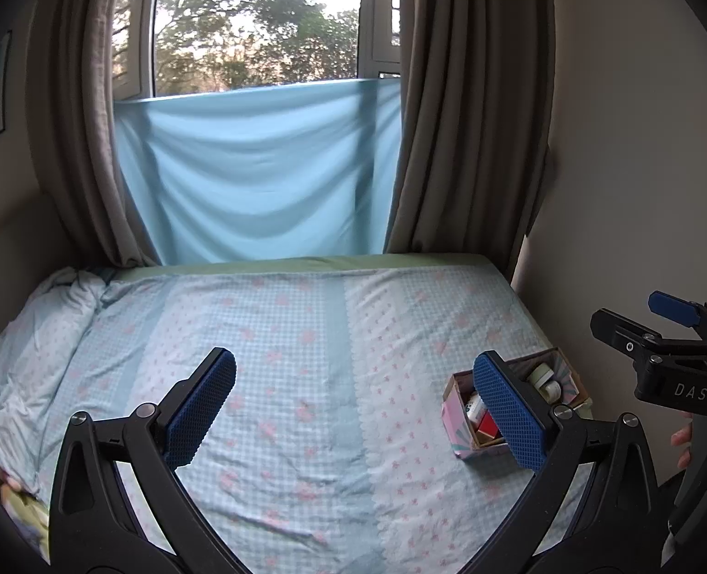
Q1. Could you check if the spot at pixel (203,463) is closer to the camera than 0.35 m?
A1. no

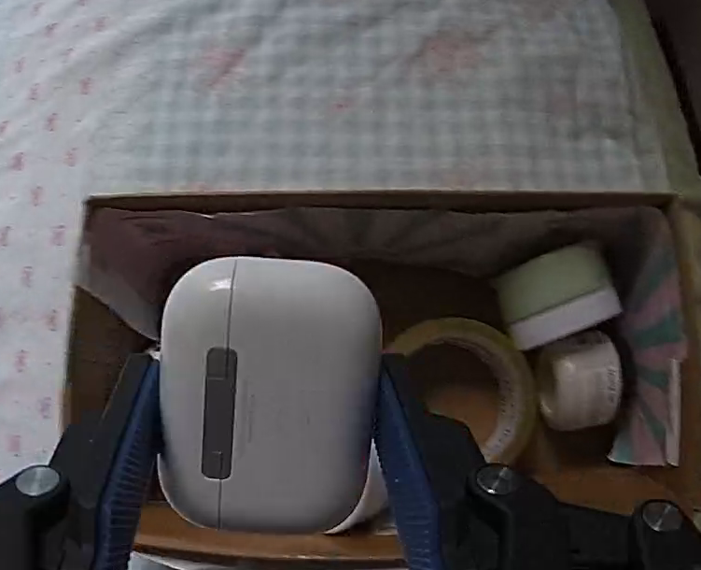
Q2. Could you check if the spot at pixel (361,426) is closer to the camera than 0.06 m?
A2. no

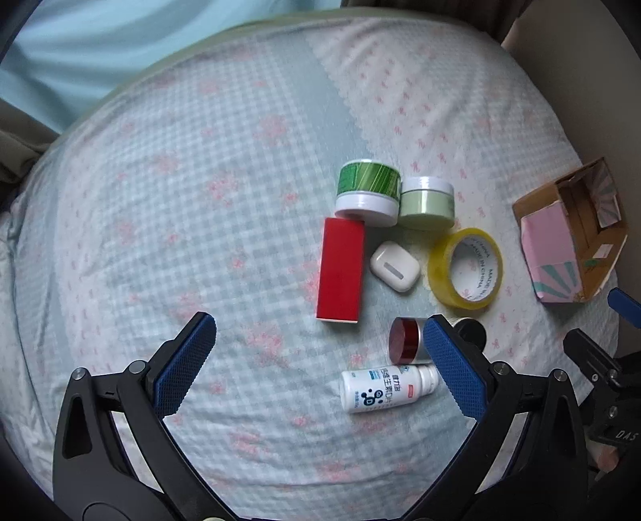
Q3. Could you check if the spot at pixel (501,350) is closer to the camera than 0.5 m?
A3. yes

